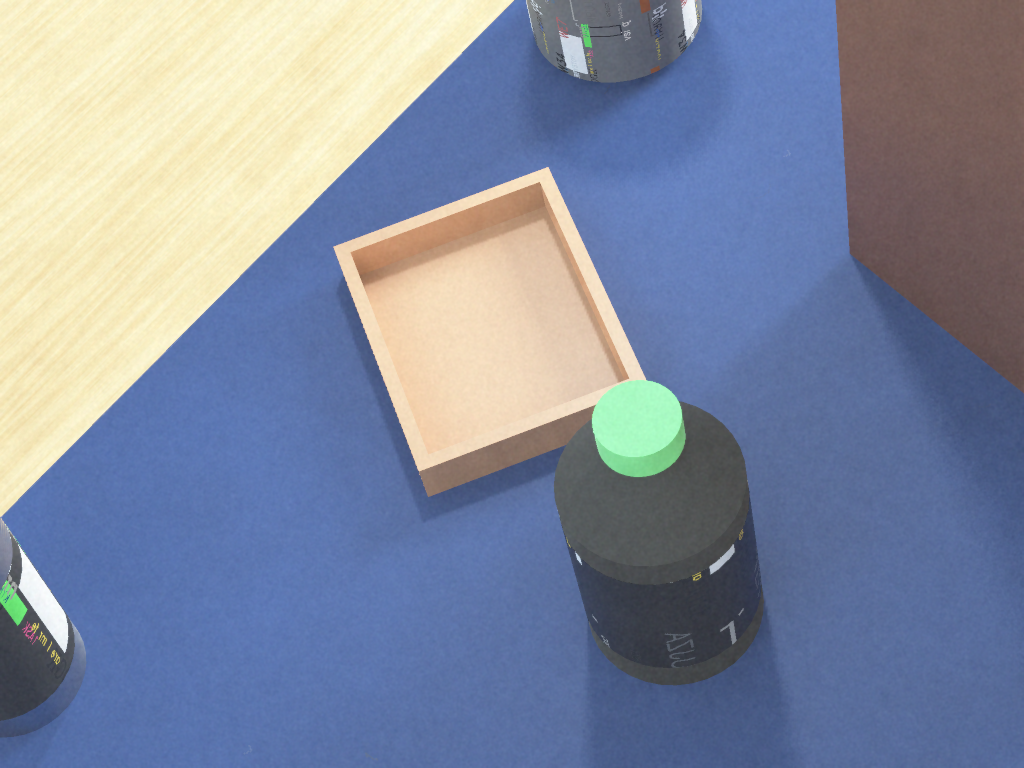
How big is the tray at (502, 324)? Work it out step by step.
Actual span ~ 9.6 cm
Endpoints: (381, 371), (603, 287)
Span in pixels = sqrt((603 - 381)**2 + (371 - 287)**2) = 237 px
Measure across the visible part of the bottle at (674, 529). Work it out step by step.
Actual span ~ 6.5 cm
Endpoints: (568, 546), (752, 517)
Span in pixels = sqrt((752 - 568)**2 + (546 - 517)**2) = 186 px
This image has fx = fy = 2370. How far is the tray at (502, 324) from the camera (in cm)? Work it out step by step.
Depth = focal length * actual span / span in pixels = 2370 * 9.6 / 237 = 96.0 cm
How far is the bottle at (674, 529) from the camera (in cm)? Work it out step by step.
Depth = focal length * actual span / span in pixels = 2370 * 6.5 / 186 = 82.8 cm
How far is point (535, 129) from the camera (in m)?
1.032
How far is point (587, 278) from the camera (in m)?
0.960
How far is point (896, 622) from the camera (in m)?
0.880
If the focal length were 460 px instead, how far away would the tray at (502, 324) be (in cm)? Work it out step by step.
Depth = focal length * actual span / span in pixels = 460 * 9.6 / 237 = 18.6 cm
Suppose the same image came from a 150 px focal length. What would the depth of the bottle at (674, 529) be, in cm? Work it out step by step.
Depth = focal length * actual span / span in pixels = 150 * 6.5 / 186 = 5.2 cm
